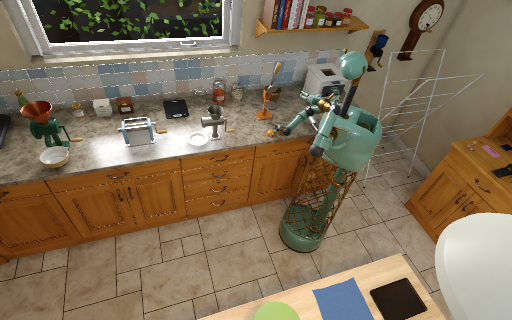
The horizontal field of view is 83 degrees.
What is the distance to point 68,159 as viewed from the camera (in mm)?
1801

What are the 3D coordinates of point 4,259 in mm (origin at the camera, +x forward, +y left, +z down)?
(2158, 1863, 737)

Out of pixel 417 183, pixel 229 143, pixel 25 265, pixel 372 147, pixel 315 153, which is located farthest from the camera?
pixel 417 183

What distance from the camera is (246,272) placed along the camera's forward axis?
7.710 feet

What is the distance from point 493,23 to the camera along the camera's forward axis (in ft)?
7.907

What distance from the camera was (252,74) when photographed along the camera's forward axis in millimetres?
2432

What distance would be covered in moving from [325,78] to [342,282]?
58.39 inches

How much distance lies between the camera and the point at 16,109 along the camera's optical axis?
6.598 ft

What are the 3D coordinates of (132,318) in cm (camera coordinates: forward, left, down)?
(204.2, 86.5, 111.1)

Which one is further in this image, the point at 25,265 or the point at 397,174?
the point at 397,174

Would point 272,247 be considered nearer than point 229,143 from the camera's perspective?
No

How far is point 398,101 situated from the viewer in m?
3.352

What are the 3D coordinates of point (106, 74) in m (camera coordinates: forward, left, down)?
(2.037, 1.045, -0.598)

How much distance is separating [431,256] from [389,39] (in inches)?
78.77

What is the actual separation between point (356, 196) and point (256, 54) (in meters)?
1.742

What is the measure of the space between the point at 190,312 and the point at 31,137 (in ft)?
5.261

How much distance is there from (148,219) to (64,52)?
1.333 m

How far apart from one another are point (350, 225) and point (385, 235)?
1.084 feet

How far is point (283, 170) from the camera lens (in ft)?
8.231

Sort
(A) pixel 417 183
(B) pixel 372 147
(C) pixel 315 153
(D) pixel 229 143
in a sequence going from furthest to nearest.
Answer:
(A) pixel 417 183 > (D) pixel 229 143 > (B) pixel 372 147 > (C) pixel 315 153

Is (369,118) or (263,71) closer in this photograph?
(369,118)

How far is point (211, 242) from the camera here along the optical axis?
2.492 m

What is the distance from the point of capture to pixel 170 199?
7.521ft
